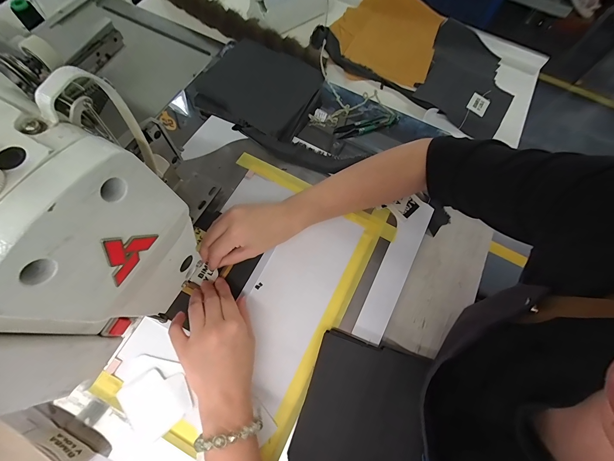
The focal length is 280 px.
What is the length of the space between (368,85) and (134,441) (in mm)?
638

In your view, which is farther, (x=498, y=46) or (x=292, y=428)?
(x=498, y=46)

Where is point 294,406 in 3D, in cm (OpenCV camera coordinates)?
(-1.4, 20.4, 32.1)

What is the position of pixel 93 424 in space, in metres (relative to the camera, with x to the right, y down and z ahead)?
(-0.236, 0.214, 0.305)

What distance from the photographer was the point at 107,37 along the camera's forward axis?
44.6 centimetres

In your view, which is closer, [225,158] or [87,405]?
[87,405]

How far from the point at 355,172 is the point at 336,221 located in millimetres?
87

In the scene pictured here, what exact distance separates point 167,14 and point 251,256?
1.932 feet

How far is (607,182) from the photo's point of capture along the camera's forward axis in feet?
0.690

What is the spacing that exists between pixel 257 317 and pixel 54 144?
27.9 cm

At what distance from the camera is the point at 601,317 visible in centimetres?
19.2

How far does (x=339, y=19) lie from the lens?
597 millimetres

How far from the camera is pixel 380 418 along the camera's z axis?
13.09 inches

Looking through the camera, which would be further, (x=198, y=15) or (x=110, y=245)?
(x=198, y=15)

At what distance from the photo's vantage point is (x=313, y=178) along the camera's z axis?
0.434m

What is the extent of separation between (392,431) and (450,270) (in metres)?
0.229

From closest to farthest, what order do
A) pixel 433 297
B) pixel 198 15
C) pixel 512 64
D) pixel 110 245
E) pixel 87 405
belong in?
pixel 110 245 → pixel 87 405 → pixel 433 297 → pixel 198 15 → pixel 512 64

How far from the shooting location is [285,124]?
452mm

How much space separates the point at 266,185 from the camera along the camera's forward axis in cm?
42.4

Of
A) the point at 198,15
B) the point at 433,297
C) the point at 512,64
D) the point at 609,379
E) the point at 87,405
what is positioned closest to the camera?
the point at 609,379

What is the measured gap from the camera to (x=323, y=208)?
351 millimetres

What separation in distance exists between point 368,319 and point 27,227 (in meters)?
0.341

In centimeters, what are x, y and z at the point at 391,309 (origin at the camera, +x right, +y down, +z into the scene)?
(11.6, 10.8, 38.0)
